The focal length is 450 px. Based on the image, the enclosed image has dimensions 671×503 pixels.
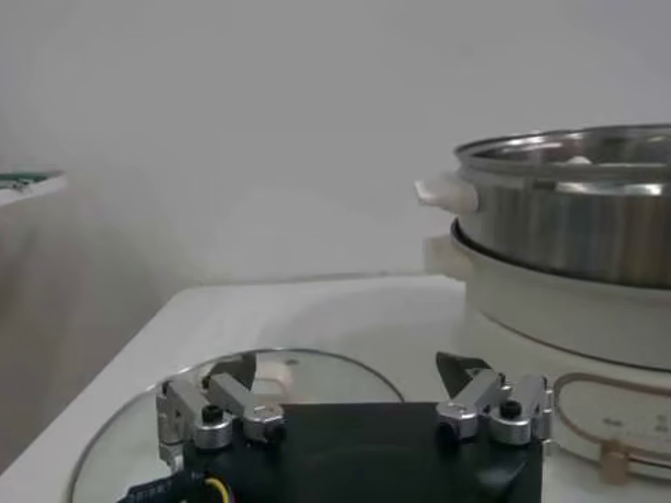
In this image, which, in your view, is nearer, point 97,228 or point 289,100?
point 289,100

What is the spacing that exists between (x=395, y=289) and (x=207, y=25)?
0.471 metres

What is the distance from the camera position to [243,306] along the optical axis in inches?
25.80

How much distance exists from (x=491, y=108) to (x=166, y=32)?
1.583 ft

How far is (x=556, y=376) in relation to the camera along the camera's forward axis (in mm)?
322

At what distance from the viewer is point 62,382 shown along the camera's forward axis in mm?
843

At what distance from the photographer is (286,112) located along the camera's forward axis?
0.669m

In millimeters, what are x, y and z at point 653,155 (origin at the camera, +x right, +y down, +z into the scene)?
(320, -97, 457)

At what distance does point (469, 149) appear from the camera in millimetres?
437

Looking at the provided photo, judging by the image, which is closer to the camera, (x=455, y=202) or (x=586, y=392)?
(x=586, y=392)

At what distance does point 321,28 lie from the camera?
629 mm

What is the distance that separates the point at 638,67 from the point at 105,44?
0.758 metres

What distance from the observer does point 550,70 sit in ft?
2.066

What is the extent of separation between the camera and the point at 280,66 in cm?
64.9

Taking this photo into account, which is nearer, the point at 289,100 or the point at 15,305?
the point at 289,100

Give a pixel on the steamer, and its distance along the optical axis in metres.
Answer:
(622,205), 0.262 metres

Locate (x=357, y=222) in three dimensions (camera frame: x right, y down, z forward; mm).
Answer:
(34, -46, 716)

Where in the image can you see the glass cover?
[291,376]

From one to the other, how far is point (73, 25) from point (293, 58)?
0.328 m
